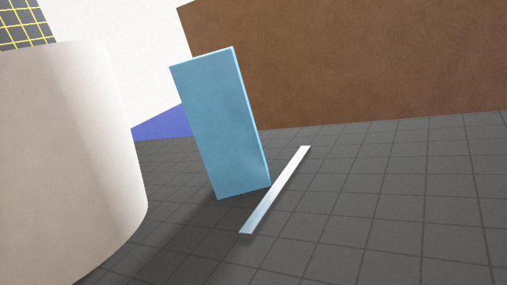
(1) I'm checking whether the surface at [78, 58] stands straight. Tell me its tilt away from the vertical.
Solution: 4°
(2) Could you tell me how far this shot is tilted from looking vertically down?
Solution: 70°
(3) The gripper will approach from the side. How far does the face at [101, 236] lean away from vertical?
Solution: 10°
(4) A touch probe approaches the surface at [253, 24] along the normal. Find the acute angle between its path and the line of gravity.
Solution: 90°
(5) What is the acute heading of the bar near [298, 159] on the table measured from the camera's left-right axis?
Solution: 63°
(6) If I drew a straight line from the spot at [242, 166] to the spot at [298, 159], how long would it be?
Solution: 7cm
